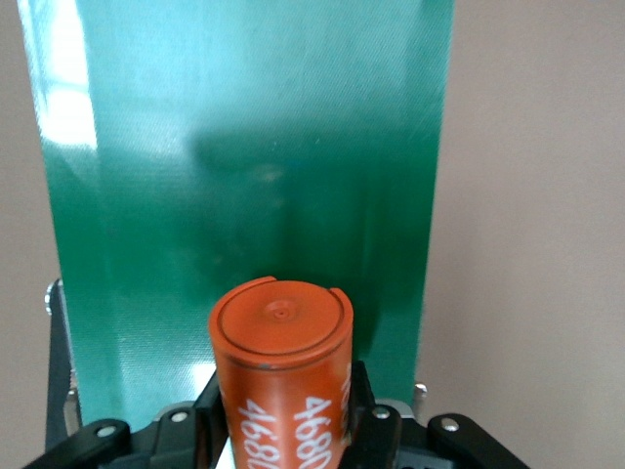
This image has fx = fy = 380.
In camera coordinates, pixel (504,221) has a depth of 23.0 centimetres.
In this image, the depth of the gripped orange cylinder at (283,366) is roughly 9.9 centimetres.
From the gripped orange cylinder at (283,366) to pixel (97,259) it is 9.8 centimetres.
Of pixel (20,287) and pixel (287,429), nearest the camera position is pixel (287,429).
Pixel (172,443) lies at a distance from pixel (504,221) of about 21.2 centimetres.
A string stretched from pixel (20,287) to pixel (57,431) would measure 8.9 centimetres.
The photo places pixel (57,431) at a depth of 18.5 centimetres.
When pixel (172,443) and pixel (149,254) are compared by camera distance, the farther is pixel (149,254).
